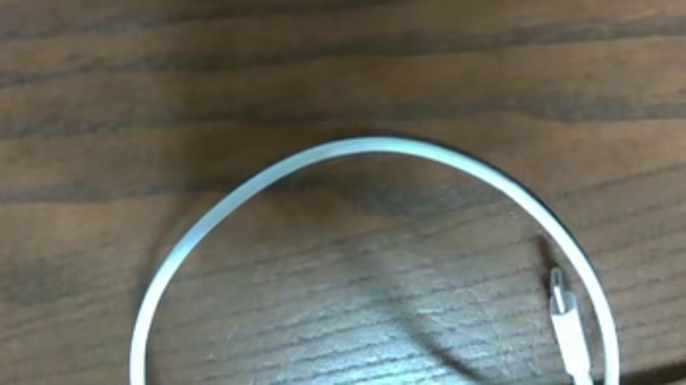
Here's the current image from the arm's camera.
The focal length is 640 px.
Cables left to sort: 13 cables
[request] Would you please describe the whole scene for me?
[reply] A white cable lies in a wide arch across a brown wooden surface with dark grain lines. Its connector, with a metal tip, rests near the lower right, and some light reflects off the wood near the bottom.
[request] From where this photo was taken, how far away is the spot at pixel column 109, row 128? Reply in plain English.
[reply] The spot at pixel column 109, row 128 sits about 14.2 cm away.
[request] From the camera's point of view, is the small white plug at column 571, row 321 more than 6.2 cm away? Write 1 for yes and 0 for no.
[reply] 1
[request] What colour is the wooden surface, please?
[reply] Brown
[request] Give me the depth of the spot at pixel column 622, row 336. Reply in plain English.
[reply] The depth is 14.5 cm.
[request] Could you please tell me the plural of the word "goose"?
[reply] Geese
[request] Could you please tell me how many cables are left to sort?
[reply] 13 cables
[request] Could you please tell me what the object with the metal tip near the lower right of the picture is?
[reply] A cable connector
